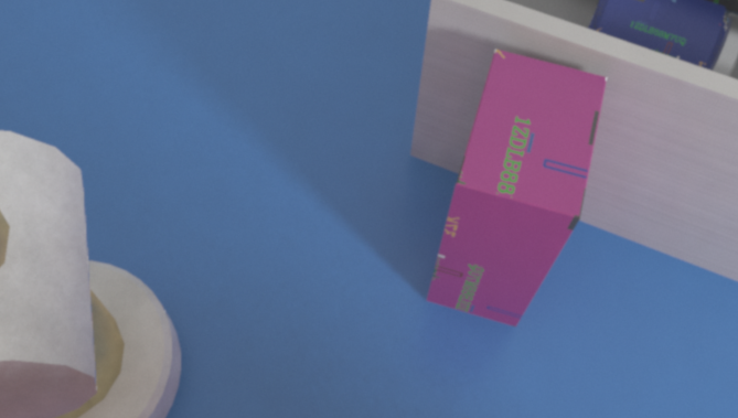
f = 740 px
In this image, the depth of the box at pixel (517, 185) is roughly 0.37 metres.
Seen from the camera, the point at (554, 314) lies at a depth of 0.51 metres.
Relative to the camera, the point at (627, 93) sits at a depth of 0.42 metres.
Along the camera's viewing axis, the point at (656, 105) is 0.42 metres out.
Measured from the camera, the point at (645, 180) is 0.48 metres away.
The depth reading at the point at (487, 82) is 0.40 metres.
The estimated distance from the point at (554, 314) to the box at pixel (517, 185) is 0.17 metres.
